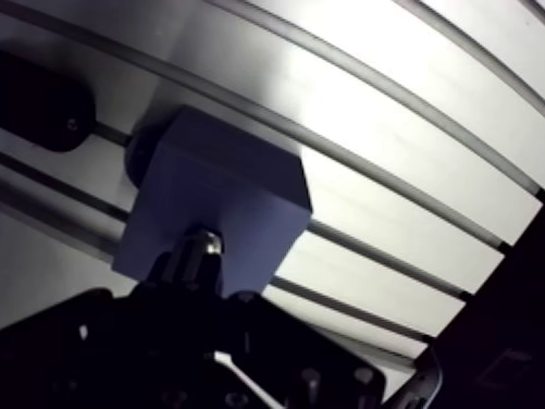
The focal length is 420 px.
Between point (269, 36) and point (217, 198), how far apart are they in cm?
9.9

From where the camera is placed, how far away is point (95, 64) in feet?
0.724

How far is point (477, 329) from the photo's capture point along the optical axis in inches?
64.83

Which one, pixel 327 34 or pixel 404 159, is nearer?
pixel 327 34

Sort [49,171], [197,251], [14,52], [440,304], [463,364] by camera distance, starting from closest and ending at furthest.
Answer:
[197,251] < [14,52] < [49,171] < [440,304] < [463,364]

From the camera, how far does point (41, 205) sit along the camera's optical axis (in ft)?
0.863

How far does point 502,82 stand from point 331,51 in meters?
0.112

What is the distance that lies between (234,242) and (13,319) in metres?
0.237

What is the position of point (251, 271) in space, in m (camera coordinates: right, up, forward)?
(-0.010, -0.032, 0.200)

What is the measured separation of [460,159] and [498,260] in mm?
96

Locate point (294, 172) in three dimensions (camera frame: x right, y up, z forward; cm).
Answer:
(1.1, 1.7, 21.9)

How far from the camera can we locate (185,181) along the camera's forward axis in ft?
0.587

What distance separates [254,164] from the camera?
20.0cm

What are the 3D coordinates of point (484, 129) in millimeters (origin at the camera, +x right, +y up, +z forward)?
(137, 49, 241)

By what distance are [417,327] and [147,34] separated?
0.944 feet

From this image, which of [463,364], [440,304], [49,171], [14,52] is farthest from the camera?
[463,364]

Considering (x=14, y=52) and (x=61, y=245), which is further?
(x=61, y=245)

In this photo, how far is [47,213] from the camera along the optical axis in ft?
0.872

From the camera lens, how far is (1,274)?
0.272 metres

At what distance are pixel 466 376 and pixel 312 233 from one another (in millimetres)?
1969

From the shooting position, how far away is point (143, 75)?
22.6 cm

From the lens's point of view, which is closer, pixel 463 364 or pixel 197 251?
pixel 197 251

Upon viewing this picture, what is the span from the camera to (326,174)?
0.833ft
